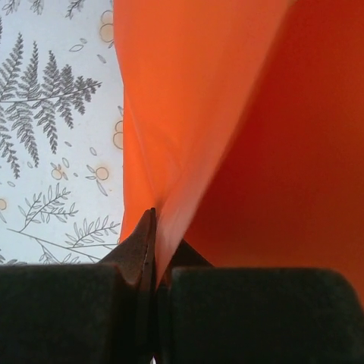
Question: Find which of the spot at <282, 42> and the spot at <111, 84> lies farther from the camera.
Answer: The spot at <111, 84>, by depth.

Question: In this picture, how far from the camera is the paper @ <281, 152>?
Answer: Its depth is about 0.152 metres.

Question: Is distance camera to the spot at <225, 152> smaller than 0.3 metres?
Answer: Yep

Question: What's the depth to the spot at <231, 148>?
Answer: Maybe 0.158 metres.

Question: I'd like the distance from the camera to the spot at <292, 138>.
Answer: The depth is 0.149 metres.

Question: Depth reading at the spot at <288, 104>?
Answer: The spot at <288, 104> sits about 0.147 metres away.

